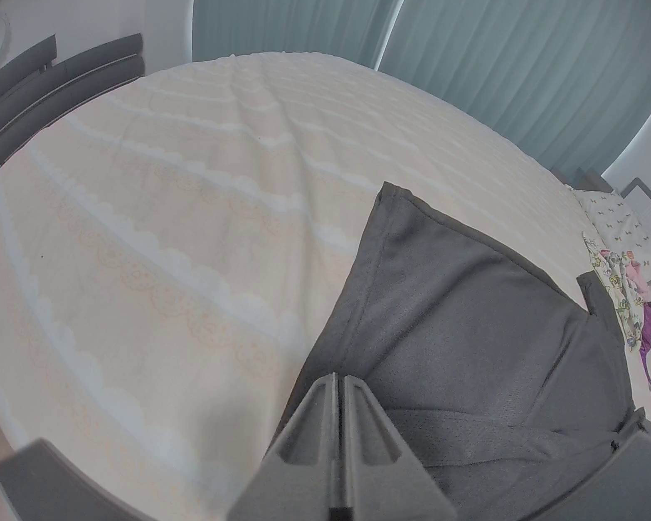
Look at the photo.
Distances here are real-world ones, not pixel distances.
d(pixel (232, 267), pixel (200, 308)) - 3 centimetres
shallower of pixel (352, 278) and pixel (255, 404) - Pixel (255, 404)
pixel (232, 267) distance from lens - 12 centimetres
estimated depth of pixel (186, 212) - 13 centimetres
